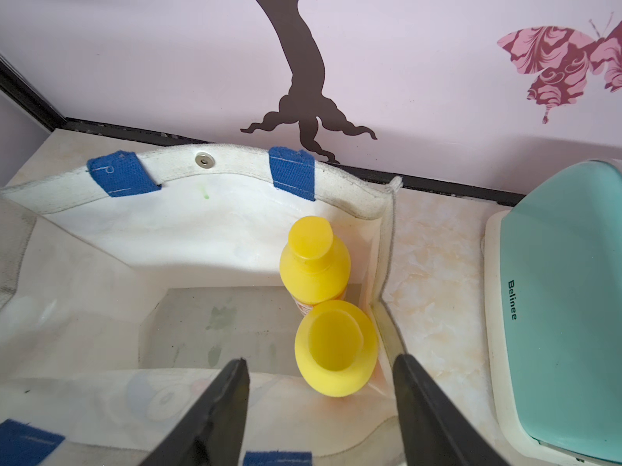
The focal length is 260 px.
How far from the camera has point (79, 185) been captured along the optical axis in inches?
8.42

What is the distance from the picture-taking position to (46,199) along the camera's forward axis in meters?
0.21

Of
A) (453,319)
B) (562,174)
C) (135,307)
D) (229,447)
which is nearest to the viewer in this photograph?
(229,447)

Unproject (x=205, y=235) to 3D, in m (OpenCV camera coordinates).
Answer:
(-0.122, 0.003, 0.309)

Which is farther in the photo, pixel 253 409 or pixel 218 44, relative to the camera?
pixel 218 44

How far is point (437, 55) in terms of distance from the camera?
0.32 metres

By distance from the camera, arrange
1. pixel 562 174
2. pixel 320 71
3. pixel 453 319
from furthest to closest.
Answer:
pixel 320 71 → pixel 453 319 → pixel 562 174

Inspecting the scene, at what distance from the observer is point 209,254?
0.34 m

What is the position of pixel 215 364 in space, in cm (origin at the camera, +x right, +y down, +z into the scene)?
(-12.8, 16.5, 36.2)

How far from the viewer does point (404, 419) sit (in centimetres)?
8.9

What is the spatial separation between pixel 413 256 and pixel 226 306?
0.29m

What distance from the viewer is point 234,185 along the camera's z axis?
0.24 meters

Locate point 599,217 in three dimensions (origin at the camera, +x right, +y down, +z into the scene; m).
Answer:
(0.251, -0.012, 0.216)

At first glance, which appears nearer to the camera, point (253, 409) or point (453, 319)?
point (253, 409)

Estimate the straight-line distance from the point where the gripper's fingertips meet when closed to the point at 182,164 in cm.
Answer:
20.0

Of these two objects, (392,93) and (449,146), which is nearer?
(392,93)

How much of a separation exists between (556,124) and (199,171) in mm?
479

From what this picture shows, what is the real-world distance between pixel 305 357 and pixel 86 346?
8.95 inches

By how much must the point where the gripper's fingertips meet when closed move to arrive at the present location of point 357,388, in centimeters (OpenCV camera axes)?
(2.4, 4.2, 6.6)

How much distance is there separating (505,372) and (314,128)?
16.78 inches

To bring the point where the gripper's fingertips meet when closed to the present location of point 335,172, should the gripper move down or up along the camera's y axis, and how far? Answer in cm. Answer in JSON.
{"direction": "up", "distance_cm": 8.9}

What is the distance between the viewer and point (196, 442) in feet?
0.21

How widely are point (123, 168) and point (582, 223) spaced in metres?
0.40

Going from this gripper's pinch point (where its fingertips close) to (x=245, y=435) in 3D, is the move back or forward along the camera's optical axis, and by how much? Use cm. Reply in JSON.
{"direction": "forward", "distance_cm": 7.3}

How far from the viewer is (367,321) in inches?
6.19

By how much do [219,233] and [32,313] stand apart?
15.7 centimetres

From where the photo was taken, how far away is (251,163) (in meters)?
0.22
